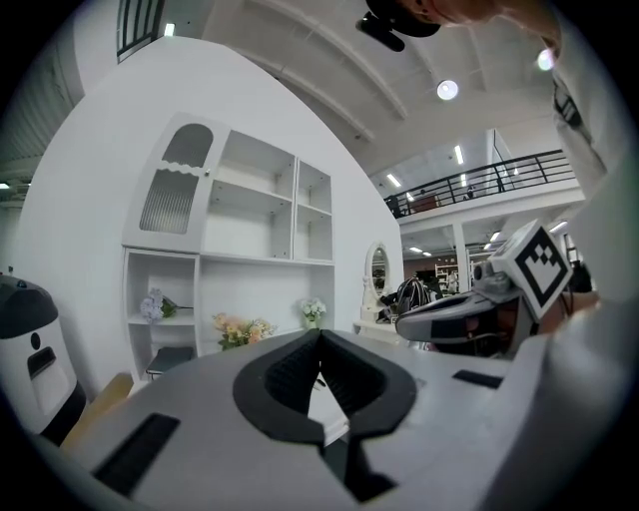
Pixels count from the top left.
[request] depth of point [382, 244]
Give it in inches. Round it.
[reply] 69 in
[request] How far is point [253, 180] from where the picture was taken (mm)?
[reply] 880 mm
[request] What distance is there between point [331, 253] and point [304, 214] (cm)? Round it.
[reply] 30 cm
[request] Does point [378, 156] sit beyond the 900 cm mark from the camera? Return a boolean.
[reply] False
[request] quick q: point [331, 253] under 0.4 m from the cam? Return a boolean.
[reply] False
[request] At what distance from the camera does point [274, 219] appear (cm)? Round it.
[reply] 93 cm
